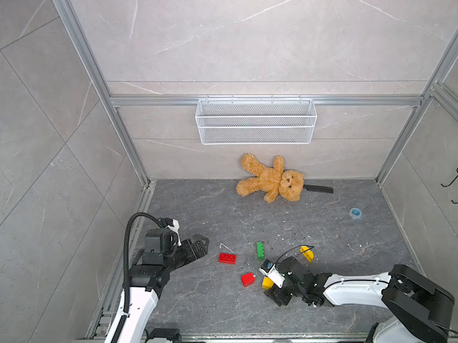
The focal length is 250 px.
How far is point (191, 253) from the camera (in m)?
0.693
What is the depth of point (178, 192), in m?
1.181
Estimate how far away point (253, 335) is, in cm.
80.8
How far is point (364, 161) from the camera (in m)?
1.192
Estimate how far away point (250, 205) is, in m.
1.134
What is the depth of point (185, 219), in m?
1.083
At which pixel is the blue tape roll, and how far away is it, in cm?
(355, 213), 110.3 cm
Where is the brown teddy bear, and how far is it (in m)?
(275, 181), 1.134 m
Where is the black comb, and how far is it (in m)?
(320, 189), 1.196 m
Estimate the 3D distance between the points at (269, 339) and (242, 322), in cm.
10.3
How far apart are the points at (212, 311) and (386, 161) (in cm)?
102.0
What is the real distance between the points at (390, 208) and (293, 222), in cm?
50.6
